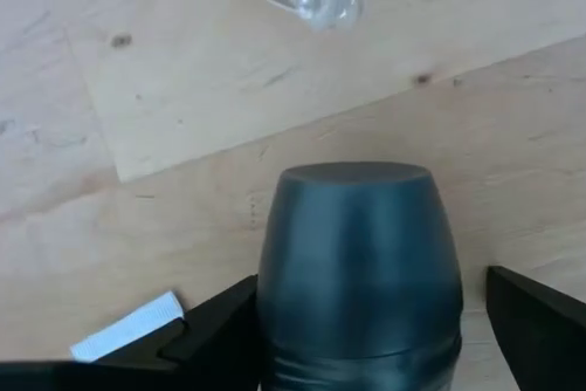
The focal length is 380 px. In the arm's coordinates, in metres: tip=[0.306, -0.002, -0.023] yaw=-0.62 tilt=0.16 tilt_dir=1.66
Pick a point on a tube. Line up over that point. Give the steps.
Tube: pixel (359, 275)
Going straight down, the gripper lands at: (379, 280)
Offset right in the picture ≈ -0.002 m
Offset up in the picture ≈ 0.015 m
Picture right, in the arm's axes = (cos(yaw), sin(yaw)) = (cos(-0.62), sin(-0.62)) = (0.814, -0.581)
Picture up, in the arm's axes = (-sin(yaw), cos(yaw)) = (0.581, 0.814)
Move = offset right · picture right + offset up · picture up = -0.002 · (0.814, -0.581) + 0.015 · (0.581, 0.814) = (0.007, 0.013) m
Goal = tip + move = (0.306, -0.002) + (0.007, 0.013) = (0.313, 0.011) m
Length of the move = √(0.007² + 0.013²) = 0.015 m
Lined up to begin with (within 0.02 m)? 0.015 < 0.02, so yes
